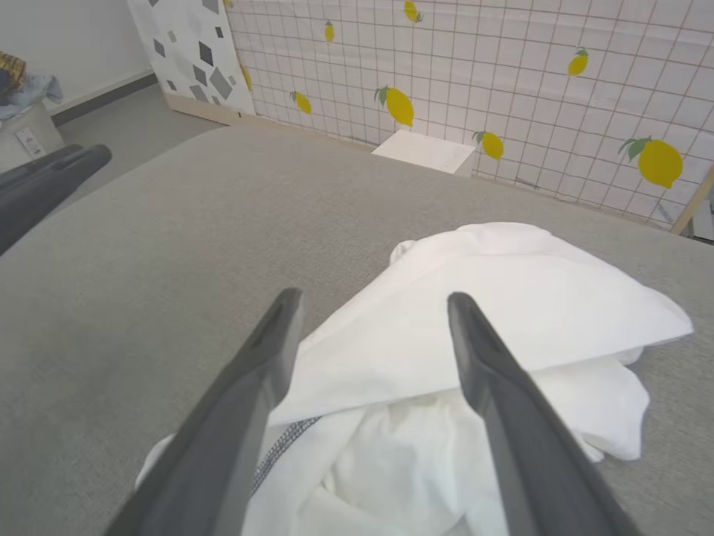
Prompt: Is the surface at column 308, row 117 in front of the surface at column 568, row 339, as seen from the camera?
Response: no

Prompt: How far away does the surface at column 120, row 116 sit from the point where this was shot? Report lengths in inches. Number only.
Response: 62.7

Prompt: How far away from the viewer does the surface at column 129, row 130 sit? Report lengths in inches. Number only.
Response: 58.2

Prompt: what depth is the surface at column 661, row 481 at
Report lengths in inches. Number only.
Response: 7.6

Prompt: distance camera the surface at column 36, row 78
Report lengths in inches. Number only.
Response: 44.2

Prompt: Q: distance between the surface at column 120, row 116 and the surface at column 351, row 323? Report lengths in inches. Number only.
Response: 72.9

